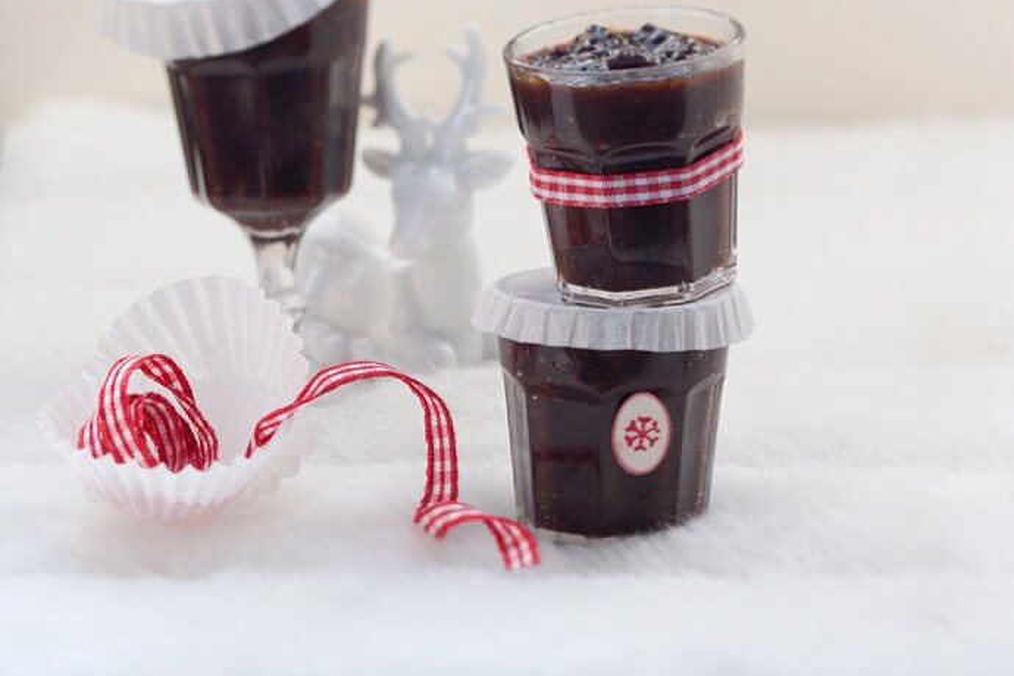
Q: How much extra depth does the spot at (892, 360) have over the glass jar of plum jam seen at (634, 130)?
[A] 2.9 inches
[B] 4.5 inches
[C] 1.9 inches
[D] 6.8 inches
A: D
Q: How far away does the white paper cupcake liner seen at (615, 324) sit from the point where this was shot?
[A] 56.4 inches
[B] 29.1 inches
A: B
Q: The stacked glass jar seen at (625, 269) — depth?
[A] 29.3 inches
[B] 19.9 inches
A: A
